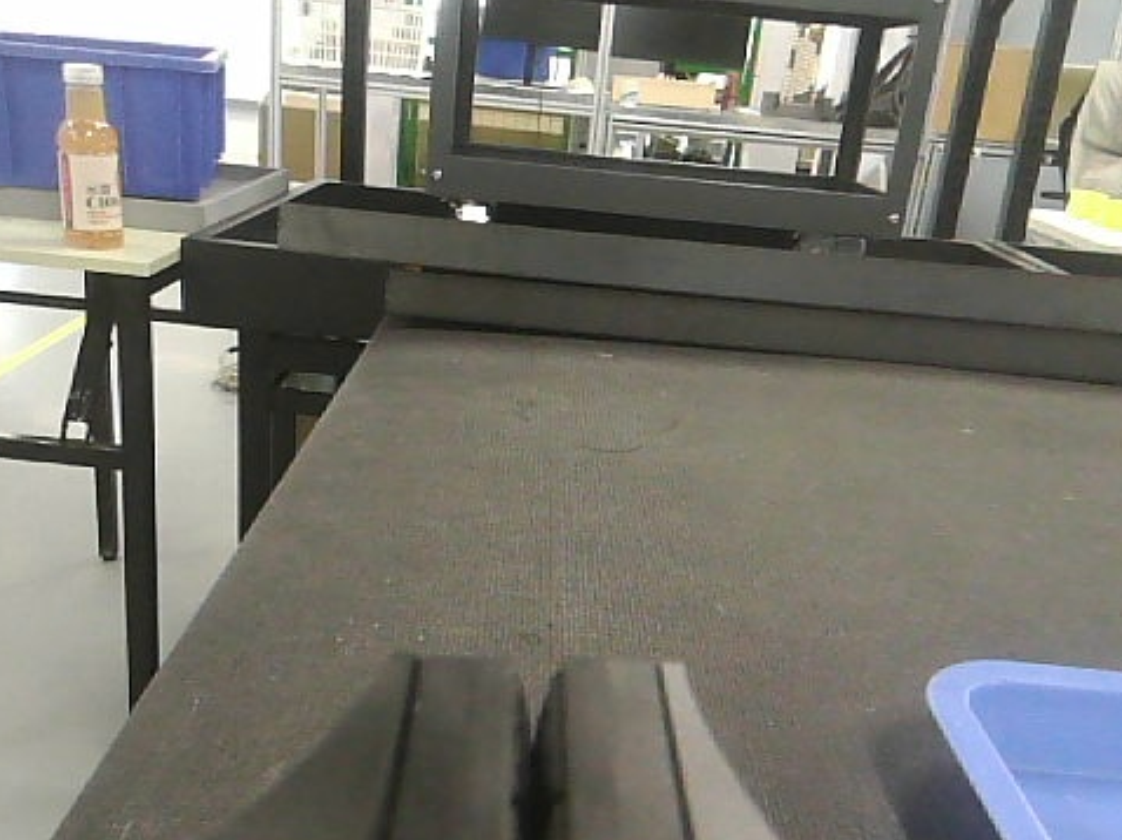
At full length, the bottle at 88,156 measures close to 0.6 feet.
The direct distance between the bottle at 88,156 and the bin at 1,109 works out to 0.6 feet.
